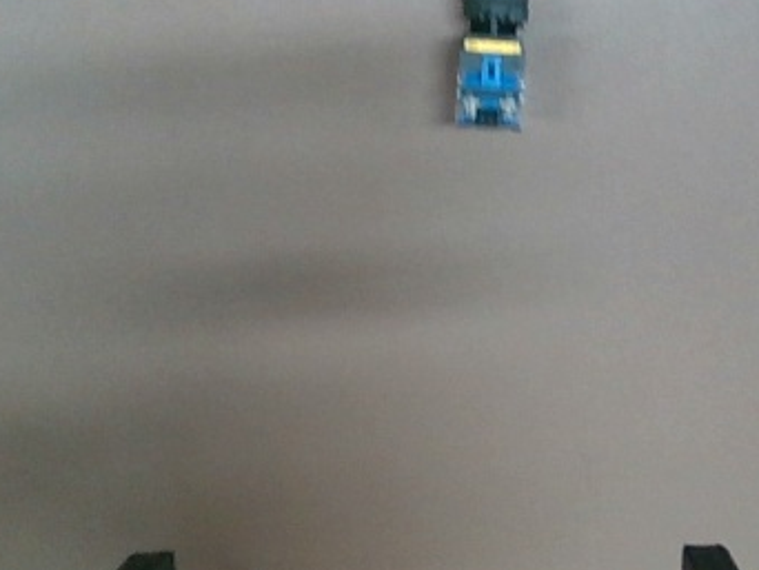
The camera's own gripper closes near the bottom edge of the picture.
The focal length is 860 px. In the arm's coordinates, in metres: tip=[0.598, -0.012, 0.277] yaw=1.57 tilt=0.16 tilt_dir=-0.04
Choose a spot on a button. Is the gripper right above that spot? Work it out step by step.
Button: pixel (491, 43)
Going straight down, the gripper lands at: (461, 224)
Gap right in the image ≈ 0.015 m
Gap up in the image ≈ 0.088 m
Image right, in the arm's axes = (cos(yaw), sin(yaw)) = (cos(1.57), sin(1.57)) = (0.001, 1.000)
Image up, in the arm's axes = (-sin(yaw), cos(yaw)) = (-1.000, 0.001)
Move = gap right · image right + gap up · image up = 0.015 · (0.001, 1.000) + 0.088 · (-1.000, 0.001) = (-0.088, 0.015) m
New position = tip + move = (0.598, -0.012) + (-0.088, 0.015) = (0.510, 0.003) m
Distance to move = √((-0.088)² + 0.015²) = 0.089 m
Lined up (within 0.02 m)? 0.089 ≥ 0.02, so no
